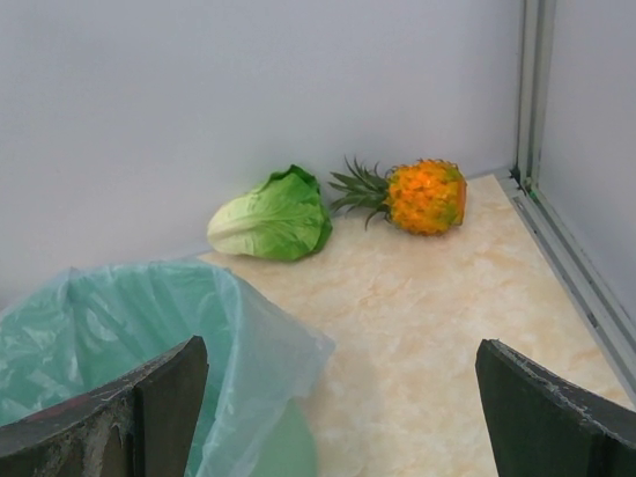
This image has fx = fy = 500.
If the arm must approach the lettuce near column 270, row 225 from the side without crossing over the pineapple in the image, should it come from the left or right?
Left.
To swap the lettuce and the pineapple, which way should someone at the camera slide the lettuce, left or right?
Right.
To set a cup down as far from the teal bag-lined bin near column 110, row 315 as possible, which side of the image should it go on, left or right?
Right.
